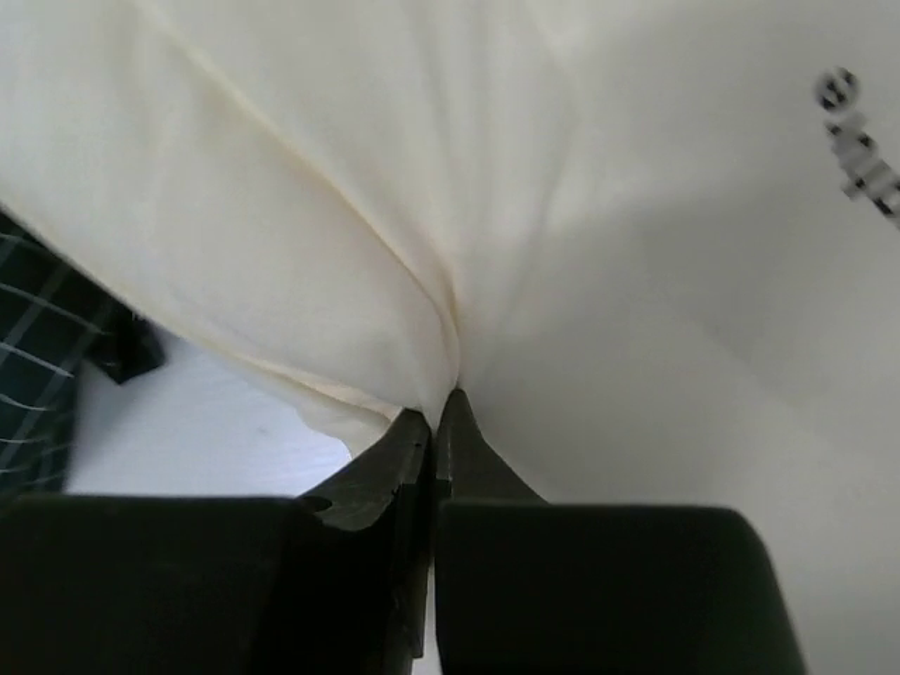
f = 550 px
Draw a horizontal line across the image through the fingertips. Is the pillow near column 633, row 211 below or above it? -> Above
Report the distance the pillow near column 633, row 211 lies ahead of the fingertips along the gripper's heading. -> 5.8 centimeters
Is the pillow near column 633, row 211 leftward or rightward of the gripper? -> Right
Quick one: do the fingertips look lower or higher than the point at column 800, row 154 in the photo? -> Lower
